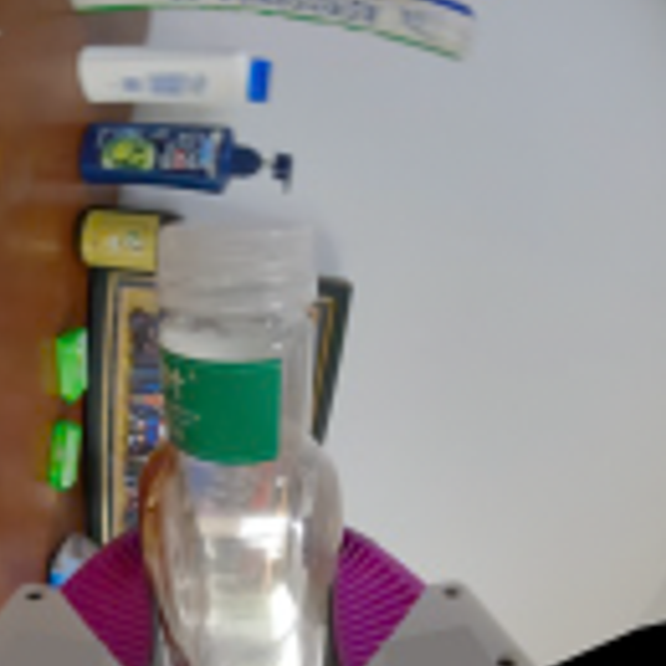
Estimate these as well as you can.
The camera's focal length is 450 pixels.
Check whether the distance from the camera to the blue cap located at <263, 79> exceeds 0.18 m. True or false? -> true
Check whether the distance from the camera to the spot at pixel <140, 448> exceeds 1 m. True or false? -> false
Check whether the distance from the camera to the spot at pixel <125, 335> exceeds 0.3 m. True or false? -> true
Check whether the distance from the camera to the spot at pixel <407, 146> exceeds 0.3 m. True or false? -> true
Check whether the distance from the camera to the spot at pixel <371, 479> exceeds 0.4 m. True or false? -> true
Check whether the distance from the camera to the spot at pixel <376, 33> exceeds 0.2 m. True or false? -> true
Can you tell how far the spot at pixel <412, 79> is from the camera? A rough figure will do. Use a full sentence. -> The z-distance from the camera to the spot at pixel <412, 79> is 0.61 m.
